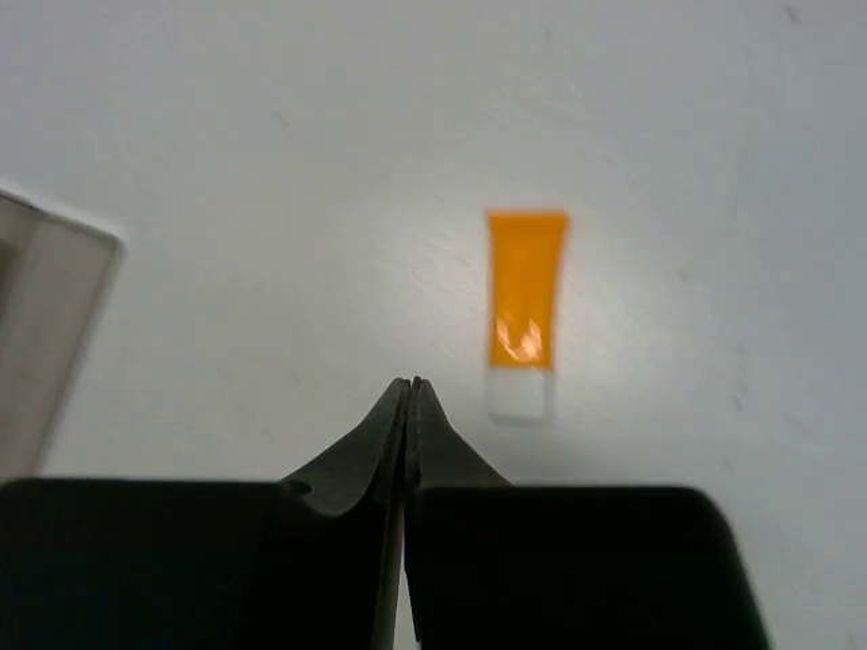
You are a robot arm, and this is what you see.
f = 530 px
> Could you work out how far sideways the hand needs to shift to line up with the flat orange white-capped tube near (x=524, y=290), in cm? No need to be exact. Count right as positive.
+6
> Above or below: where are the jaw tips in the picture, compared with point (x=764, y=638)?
above
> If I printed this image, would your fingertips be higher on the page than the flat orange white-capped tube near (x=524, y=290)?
no
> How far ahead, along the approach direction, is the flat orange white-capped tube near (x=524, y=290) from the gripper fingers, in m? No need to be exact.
0.12
